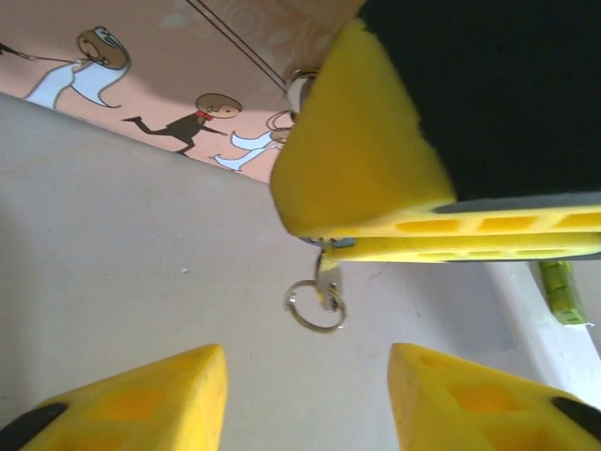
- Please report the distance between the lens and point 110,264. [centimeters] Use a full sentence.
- In this image, the depth of point 110,264 is roughly 10.4 cm.
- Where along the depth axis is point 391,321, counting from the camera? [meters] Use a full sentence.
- From the viewpoint of this photo, point 391,321 is 0.190 m away.
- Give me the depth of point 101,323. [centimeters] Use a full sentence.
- Looking through the camera, point 101,323 is about 9.7 cm away.
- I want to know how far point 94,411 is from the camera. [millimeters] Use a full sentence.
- The distance from the camera to point 94,411 is 62 mm.
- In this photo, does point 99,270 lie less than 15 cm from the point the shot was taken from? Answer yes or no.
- Yes
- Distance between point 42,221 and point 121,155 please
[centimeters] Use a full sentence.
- Between point 42,221 and point 121,155, the distance is 3.3 cm.
